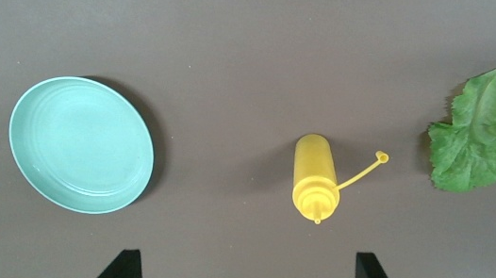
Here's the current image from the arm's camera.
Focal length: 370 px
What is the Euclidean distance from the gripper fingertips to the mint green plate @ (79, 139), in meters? 0.435 meters
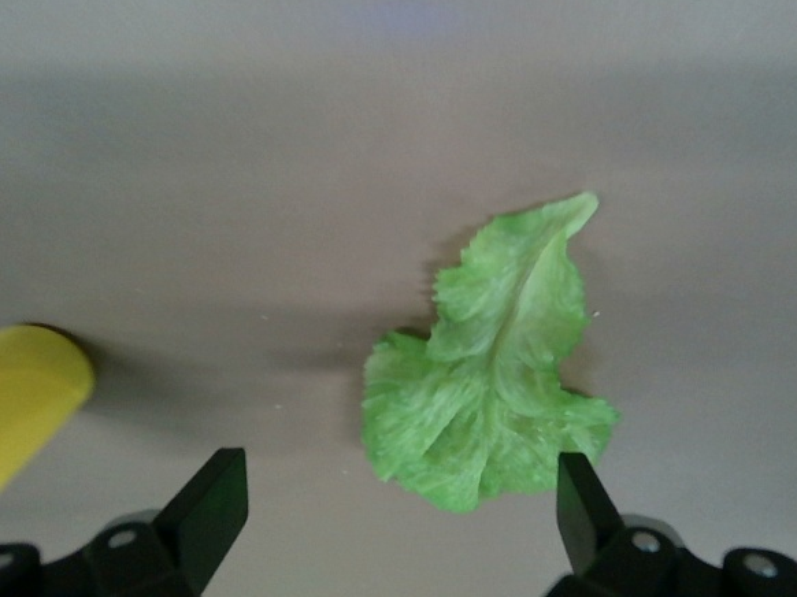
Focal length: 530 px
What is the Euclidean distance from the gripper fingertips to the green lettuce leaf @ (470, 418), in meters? 0.085 meters
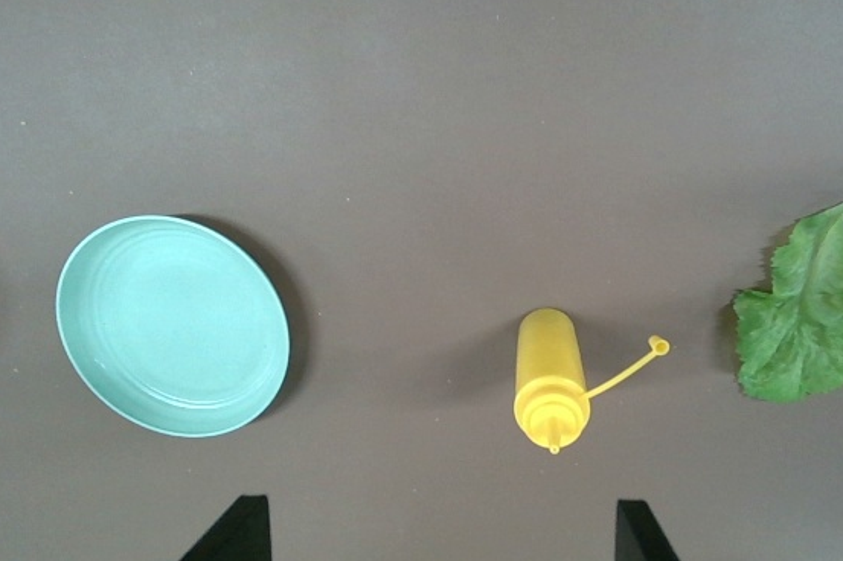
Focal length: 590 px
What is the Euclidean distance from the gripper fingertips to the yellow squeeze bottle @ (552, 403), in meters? 0.197 meters
